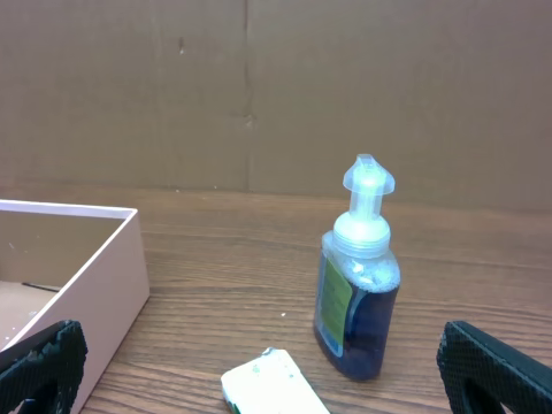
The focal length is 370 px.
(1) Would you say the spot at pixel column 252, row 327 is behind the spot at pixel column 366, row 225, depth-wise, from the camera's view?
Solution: Yes
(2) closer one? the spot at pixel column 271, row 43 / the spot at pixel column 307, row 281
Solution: The spot at pixel column 307, row 281
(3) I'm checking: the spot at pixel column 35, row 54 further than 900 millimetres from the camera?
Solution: No
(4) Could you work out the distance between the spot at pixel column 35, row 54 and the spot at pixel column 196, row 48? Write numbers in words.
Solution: Two hundred sixty-nine millimetres
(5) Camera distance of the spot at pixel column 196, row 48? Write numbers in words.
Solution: Five hundred forty-eight millimetres
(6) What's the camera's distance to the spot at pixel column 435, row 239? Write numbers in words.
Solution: Five hundred twenty-one millimetres
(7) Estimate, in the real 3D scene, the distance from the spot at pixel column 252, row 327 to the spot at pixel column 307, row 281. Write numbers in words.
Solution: Ninety-six millimetres
